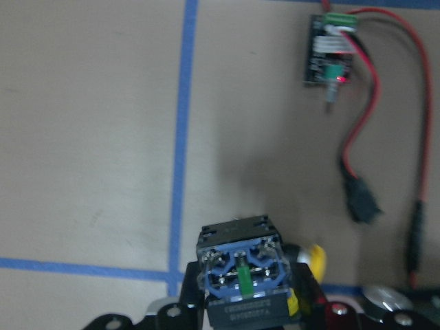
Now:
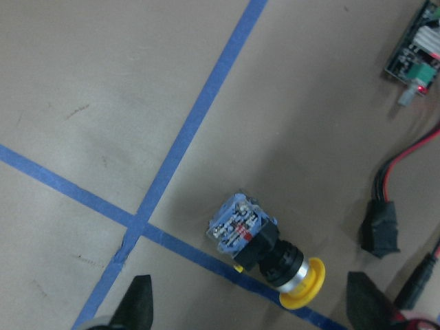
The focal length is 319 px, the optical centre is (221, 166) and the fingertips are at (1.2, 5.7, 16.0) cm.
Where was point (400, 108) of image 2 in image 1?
[331, 104]
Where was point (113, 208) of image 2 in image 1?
[150, 273]
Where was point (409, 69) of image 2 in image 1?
[324, 71]
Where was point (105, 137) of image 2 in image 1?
[123, 226]
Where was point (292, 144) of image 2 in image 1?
[258, 167]
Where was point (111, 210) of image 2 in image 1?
[149, 275]
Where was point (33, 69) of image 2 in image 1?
[54, 202]
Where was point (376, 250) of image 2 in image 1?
[362, 219]
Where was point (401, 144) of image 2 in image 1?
[348, 127]
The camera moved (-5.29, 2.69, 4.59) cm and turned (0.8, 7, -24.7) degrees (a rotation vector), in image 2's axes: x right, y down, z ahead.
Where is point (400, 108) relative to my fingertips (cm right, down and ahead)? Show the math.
Match in image 1: (331, 104)
Lens distortion: small
With the camera's turn undone = (331, 104) rotated by (-0.8, -7, 24.7) degrees = (304, 152)
Parallax in x = 304 - 400 = -96 px
Pixels from centre = 304 - 221 = 83 px
Depth = (focal length × move right - pixels from centre × move ahead) / parallax = (319 × (-5.29) - 83 × 4.59) / (-96) = (-1687.51 - 380.97) / (-96) = -2068.48 / (-96) = 21.5 cm
Right of the camera = (x - centre x) × depth / focal length = (400 - 221) × 21.5 / 319 = 12.1 cm
Down from the camera = (y - centre y) × depth / focal length = (108 - 166) × 21.5 / 319 = -3.9 cm
From the fingertips = (right, down, depth) - fingertips = (12.1, -3.9, 21.5) - (1.2, 5.7, 16.0) = (10.9, -9.6, 5.5) cm
Is that point where the fingertips would close? no
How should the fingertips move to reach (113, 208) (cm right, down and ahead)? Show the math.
Match in image 1: (150, 273)
Lens distortion: small
With the camera's turn undone = (150, 273) rotated by (-0.8, -7, 24.7) degrees = (67, 233)
Parallax in x = 67 - 113 = -46 px
Pixels from centre = 67 - 221 = -154 px
Depth = (focal length × move right - pixels from centre × move ahead) / parallax = (319 × (-5.29) - (-154) × 4.59) / (-46) = (-1687.51 - (-706.86)) / (-46) = -980.65 / (-46) = 21.3 cm
Right of the camera = (x - centre x) × depth / focal length = (113 - 221) × 21.3 / 319 = -7.2 cm
Down from the camera = (y - centre y) × depth / focal length = (208 - 166) × 21.3 / 319 = 2.8 cm
From the fingertips = (right, down, depth) - fingertips = (-7.2, 2.8, 21.3) - (1.2, 5.7, 16.0) = (-8.4, -2.9, 5.3) cm
Is that point where the fingertips would close? no
